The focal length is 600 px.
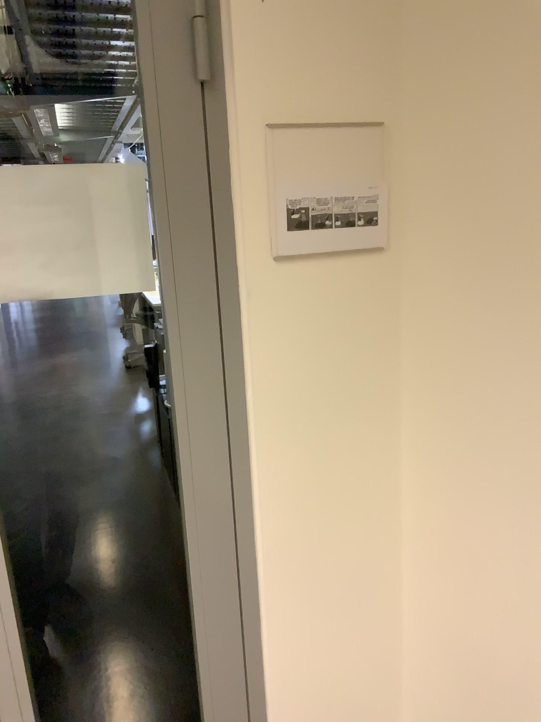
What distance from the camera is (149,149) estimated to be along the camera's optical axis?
95 centimetres

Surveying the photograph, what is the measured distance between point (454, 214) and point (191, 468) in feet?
2.04

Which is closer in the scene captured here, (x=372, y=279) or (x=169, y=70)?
(x=169, y=70)

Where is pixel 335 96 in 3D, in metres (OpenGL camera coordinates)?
(0.11, 0.43, -1.00)

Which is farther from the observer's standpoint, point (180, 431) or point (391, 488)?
point (391, 488)

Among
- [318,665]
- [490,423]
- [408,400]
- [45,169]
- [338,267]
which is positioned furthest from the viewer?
[318,665]

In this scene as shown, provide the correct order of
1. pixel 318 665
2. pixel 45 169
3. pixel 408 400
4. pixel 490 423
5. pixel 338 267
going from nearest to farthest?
pixel 490 423 < pixel 45 169 < pixel 338 267 < pixel 408 400 < pixel 318 665

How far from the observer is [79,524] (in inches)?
122

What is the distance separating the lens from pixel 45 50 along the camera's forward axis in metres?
2.16

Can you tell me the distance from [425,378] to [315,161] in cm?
43

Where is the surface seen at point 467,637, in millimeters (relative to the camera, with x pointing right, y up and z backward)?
(345, -493, -1044)

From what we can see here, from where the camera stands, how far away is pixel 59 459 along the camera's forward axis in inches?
90.9

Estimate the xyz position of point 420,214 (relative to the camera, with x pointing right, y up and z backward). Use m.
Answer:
(0.26, 0.24, -1.03)

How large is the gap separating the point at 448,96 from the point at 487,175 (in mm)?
158

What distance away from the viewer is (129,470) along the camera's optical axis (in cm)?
373

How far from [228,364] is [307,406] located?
17cm

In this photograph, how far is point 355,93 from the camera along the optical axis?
1012mm

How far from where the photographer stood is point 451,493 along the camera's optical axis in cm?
104

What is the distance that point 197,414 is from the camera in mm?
1068

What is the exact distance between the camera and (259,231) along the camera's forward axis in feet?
3.32

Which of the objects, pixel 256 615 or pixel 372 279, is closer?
pixel 372 279

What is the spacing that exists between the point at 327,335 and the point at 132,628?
180cm

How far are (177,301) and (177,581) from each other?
1.94 meters
